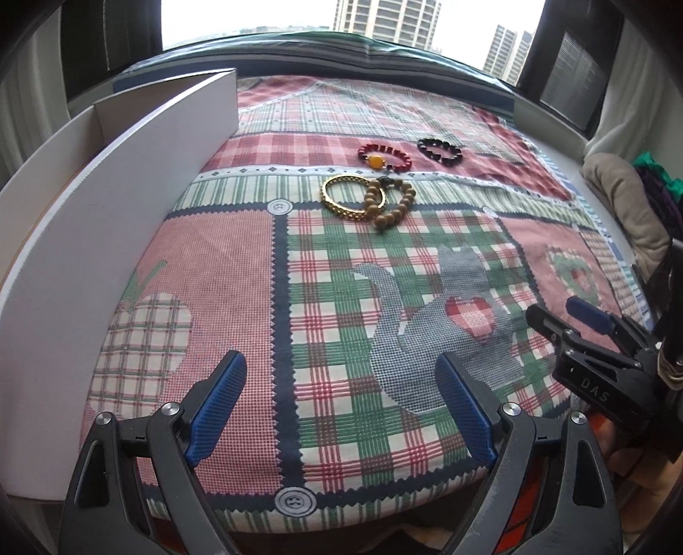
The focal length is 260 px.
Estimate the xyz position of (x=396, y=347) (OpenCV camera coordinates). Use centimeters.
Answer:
(3.8, 4.3, 16.9)

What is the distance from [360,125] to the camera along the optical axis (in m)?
0.367

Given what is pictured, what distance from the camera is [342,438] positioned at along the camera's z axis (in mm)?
130

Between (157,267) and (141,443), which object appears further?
(157,267)

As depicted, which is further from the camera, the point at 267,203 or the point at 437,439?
the point at 267,203

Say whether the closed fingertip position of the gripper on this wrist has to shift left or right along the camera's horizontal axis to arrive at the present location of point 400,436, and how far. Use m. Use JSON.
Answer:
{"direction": "right", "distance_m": 0.036}

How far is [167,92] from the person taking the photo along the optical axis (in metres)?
0.249

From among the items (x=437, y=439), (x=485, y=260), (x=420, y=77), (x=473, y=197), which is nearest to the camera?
(x=437, y=439)

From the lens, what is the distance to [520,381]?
6.44 inches

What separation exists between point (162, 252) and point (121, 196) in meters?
0.063

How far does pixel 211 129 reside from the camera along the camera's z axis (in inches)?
10.07

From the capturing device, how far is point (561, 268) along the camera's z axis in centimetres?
24.3

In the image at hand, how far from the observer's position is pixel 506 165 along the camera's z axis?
1.252 ft

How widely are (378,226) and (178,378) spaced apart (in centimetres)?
20.2

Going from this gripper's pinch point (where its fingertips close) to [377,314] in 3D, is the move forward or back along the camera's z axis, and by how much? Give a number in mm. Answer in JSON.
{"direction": "forward", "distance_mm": 55}

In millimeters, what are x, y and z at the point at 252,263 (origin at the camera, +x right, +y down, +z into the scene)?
(-67, -15, 198)

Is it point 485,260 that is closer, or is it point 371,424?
point 371,424

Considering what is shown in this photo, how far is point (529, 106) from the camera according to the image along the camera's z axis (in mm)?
580

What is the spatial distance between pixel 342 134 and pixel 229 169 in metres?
0.175

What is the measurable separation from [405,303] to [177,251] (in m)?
0.190

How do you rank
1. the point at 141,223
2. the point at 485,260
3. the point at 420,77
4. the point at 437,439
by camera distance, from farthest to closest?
1. the point at 420,77
2. the point at 485,260
3. the point at 141,223
4. the point at 437,439

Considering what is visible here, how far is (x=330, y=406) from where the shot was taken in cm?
14.0

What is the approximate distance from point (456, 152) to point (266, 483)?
0.460 metres

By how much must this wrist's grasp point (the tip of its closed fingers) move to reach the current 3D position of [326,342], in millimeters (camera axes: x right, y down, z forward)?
(-8, 4, 38)

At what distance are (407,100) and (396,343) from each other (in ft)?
1.859

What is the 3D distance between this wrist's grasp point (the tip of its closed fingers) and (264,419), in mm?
60

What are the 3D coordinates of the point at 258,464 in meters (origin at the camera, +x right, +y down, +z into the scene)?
(-0.045, 0.100, 0.115)
